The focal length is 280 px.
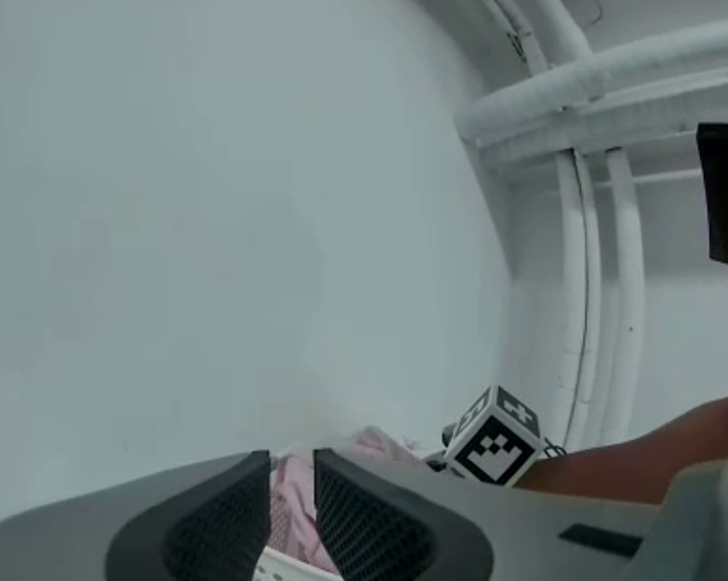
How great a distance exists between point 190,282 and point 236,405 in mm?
227

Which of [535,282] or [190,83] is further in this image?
[535,282]

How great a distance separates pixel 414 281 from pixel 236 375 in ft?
1.74

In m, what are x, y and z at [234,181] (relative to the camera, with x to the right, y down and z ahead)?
(-0.220, -0.199, 0.451)

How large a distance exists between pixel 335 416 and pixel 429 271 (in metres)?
0.49

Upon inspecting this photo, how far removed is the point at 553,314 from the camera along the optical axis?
3.942ft

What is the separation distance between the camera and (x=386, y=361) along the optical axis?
0.70 meters

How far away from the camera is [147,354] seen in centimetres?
33.7

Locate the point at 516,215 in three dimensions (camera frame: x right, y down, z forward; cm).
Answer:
(75.3, -36.8, 137.0)

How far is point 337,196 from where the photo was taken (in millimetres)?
615

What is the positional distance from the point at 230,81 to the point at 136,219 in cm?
33.7

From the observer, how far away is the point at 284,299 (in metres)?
0.51

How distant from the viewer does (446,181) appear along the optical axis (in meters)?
0.95

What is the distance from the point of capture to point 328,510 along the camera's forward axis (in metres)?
0.09

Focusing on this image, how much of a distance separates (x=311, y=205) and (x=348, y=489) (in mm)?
548

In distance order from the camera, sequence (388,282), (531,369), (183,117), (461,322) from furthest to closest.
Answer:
(531,369) → (461,322) → (388,282) → (183,117)

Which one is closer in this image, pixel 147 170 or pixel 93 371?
pixel 93 371

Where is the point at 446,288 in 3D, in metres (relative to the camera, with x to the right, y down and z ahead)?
(0.259, -0.007, 0.905)

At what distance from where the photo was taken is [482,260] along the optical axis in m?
1.10

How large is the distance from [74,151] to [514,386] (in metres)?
1.60

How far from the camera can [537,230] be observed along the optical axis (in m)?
1.31

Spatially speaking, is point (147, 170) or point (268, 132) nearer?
point (147, 170)

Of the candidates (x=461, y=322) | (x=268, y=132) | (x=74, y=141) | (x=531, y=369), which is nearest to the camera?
(x=74, y=141)
